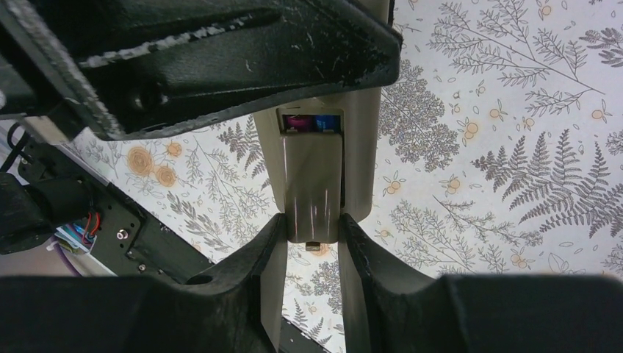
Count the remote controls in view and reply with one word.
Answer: One
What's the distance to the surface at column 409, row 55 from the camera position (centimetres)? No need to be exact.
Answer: around 32 cm
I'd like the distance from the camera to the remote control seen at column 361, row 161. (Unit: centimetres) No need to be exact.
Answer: around 13 cm
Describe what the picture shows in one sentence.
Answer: A robot's black gripper holds the battery cover of a grey remote control, with its battery compartment partly open, over a white cloth printed with plants.
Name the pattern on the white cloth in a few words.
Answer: Ferns, leafy sprigs and small flowers
